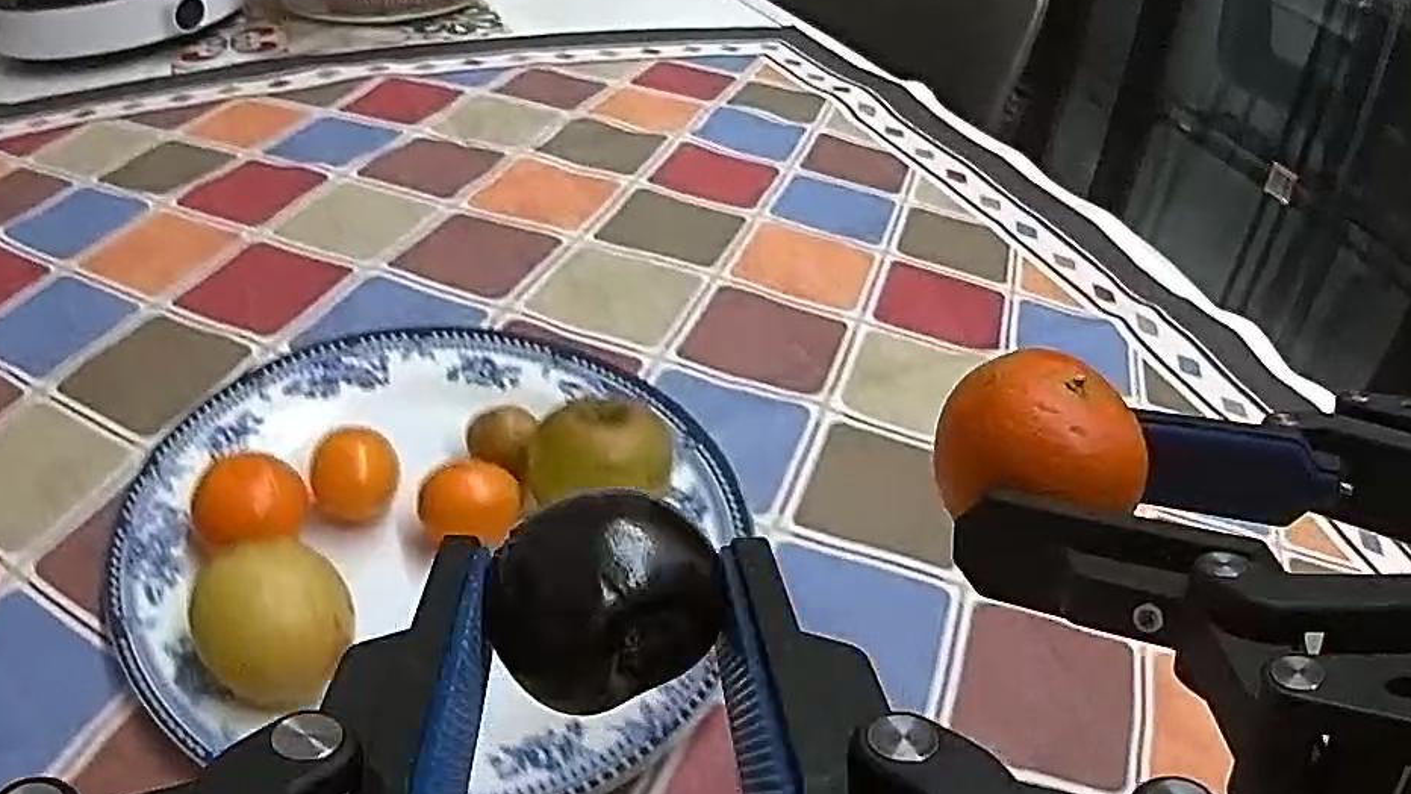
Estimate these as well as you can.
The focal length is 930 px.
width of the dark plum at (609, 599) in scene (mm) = 29
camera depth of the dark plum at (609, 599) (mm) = 104
